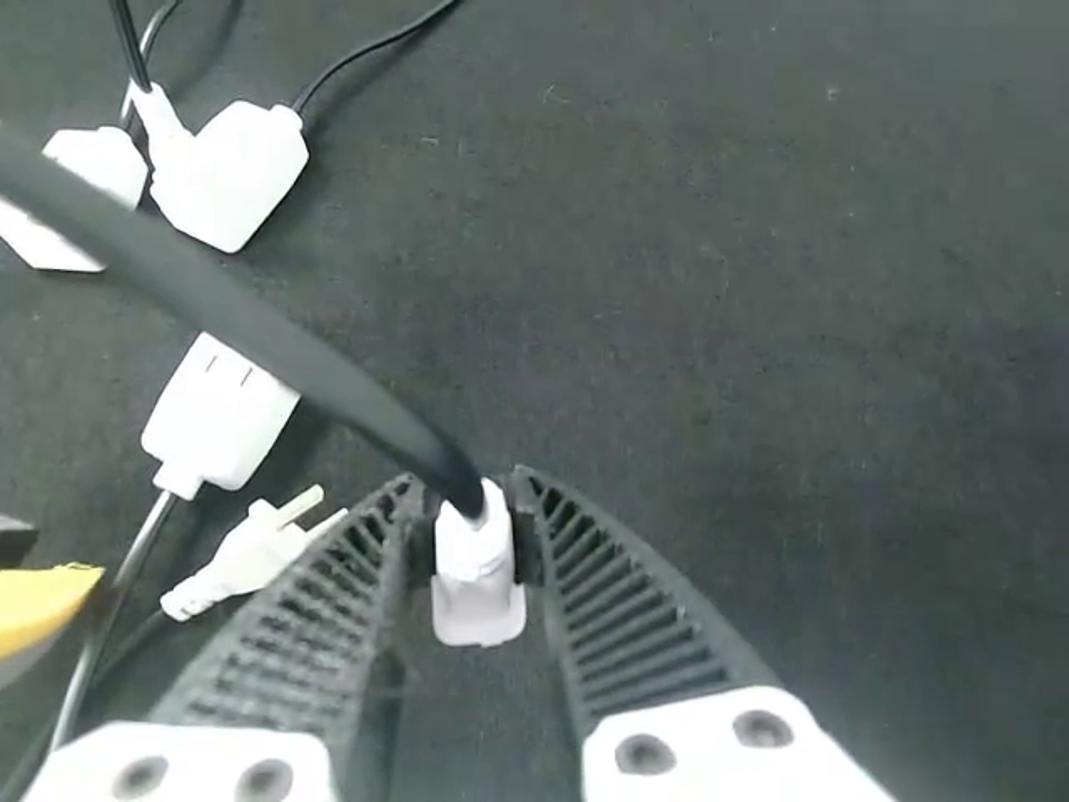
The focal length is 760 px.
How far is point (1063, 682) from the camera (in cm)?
18.4
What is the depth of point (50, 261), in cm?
25.2
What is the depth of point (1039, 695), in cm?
18.4
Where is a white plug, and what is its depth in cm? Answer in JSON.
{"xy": [258, 550], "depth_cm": 19.5}
